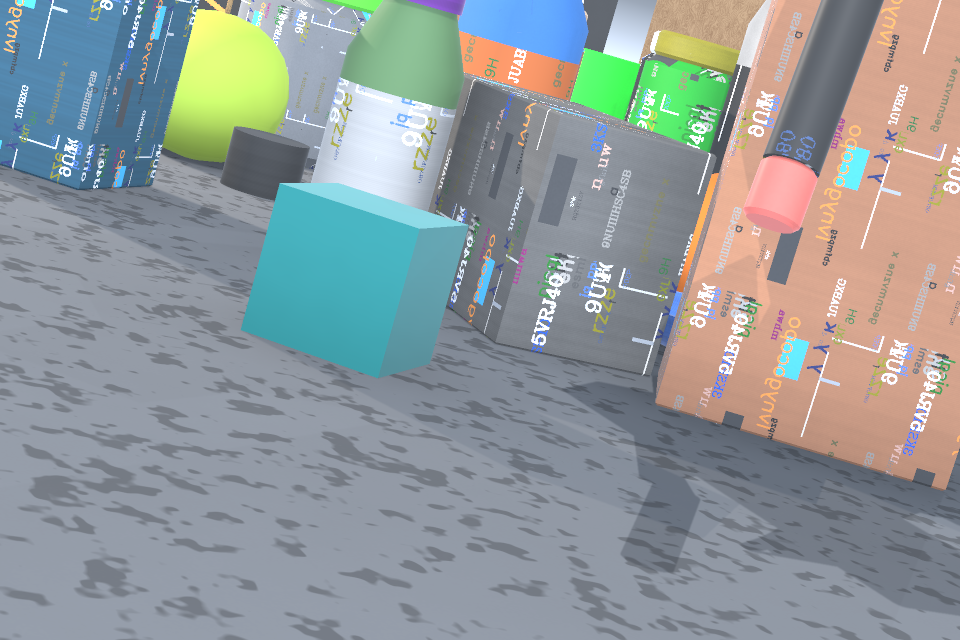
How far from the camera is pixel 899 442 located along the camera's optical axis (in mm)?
601

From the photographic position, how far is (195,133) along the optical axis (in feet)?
2.855

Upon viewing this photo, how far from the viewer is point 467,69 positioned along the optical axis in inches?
33.27

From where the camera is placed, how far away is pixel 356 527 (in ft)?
1.250

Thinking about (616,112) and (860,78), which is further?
(616,112)

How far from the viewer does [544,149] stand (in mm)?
629

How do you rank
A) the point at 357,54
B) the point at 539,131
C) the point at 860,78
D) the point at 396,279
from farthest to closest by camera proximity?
1. the point at 357,54
2. the point at 539,131
3. the point at 860,78
4. the point at 396,279

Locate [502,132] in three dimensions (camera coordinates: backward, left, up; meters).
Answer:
(-0.667, -0.008, 0.066)

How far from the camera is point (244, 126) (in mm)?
875

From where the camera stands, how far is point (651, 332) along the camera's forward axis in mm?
653

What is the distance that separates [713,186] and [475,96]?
17.7cm

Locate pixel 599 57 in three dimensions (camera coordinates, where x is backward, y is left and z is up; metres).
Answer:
(-1.277, -0.081, 0.178)

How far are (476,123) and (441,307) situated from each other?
147mm

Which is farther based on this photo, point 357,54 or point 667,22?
point 667,22

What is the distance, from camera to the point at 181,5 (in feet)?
2.438

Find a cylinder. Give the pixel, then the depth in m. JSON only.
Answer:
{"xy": [262, 162], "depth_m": 0.830}

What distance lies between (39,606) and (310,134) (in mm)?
714

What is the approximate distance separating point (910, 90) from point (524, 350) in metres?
0.154
